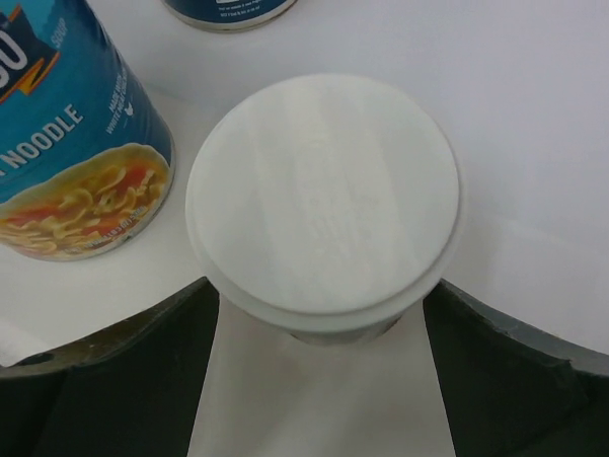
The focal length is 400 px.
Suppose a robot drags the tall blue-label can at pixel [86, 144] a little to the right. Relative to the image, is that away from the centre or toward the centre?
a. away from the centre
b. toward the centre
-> b.
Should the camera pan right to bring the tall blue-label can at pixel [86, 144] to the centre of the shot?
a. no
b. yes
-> a.
